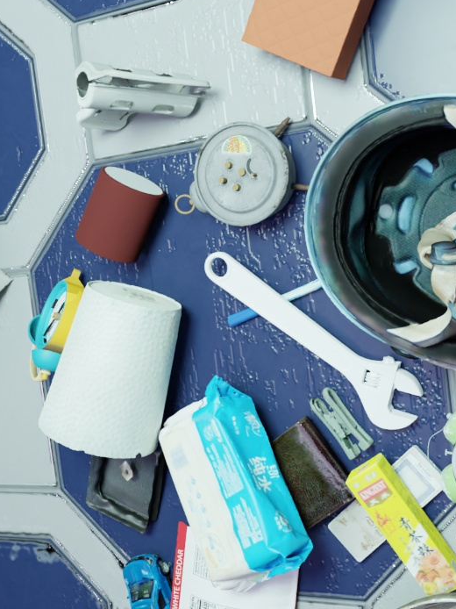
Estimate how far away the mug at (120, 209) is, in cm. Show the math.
Edge pixels: (135, 172), (99, 256)
True span ≈ 10.1 cm
Apparent span = √((135 − 99)² + (256 − 172)²) = 91 px
Focal length ≈ 800 px
Depth = focal length × true span ÷ apparent span = 800 × 10.1 ÷ 91 = 88.8 cm
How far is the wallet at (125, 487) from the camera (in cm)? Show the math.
Edge pixels: (143, 456), (143, 533)
True span ≈ 8.9 cm
Apparent span = 533 − 456 = 77 px
Depth = focal length × true span ÷ apparent span = 800 × 8.9 ÷ 77 = 92.5 cm
